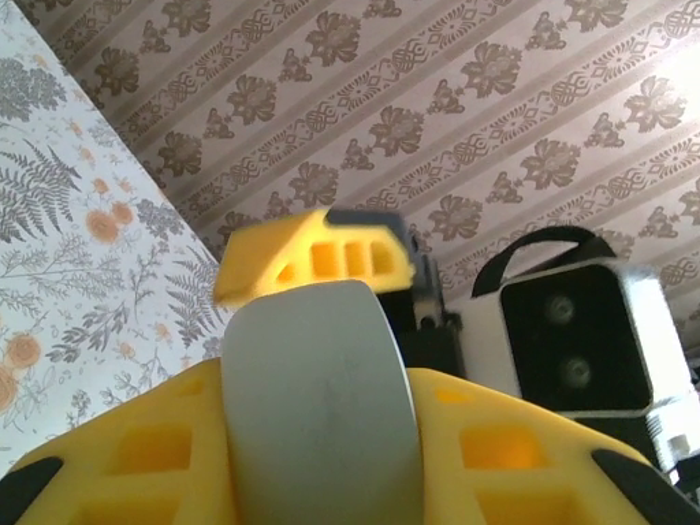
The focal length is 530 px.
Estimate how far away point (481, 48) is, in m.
0.633
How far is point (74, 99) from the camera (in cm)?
65.3
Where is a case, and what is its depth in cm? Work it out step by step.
Location: (312, 362)
Endpoints: (227, 420), (413, 400)
Apparent span = sqrt((413 - 227)**2 + (420 - 400)**2) = 187 px
Physical span ~ 2.4 cm
Distance = focal length * physical span / apparent span = 530 * 2.4 / 187 = 6.8 cm
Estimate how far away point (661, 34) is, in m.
0.592
